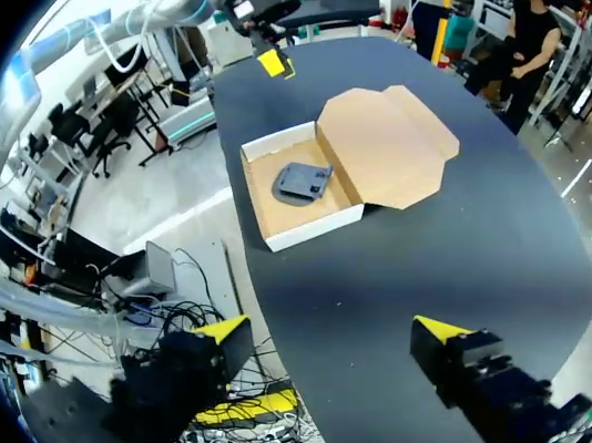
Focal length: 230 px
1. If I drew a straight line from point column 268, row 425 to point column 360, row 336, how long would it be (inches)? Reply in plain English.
A straight line from point column 268, row 425 to point column 360, row 336 would be 37.9 inches long.
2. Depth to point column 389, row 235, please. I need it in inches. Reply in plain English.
By my estimate, point column 389, row 235 is 12.8 inches from the camera.
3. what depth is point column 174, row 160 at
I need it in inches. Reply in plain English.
The camera sees point column 174, row 160 at a depth of 66.2 inches.
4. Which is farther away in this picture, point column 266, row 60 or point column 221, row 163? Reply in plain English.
Of point column 266, row 60 and point column 221, row 163, the more remote from the camera is point column 221, row 163.
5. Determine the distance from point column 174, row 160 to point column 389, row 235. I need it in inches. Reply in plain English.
The estimated distance from point column 389, row 235 to point column 174, row 160 is 72.9 inches.
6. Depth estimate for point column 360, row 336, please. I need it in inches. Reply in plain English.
The estimated depth of point column 360, row 336 from the camera is 10.7 inches.
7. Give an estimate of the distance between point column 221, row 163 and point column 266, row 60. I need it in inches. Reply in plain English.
In the real scene, point column 221, row 163 and point column 266, row 60 are separated by 53.1 inches, point to point.
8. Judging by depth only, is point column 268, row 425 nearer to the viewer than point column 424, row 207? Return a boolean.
False
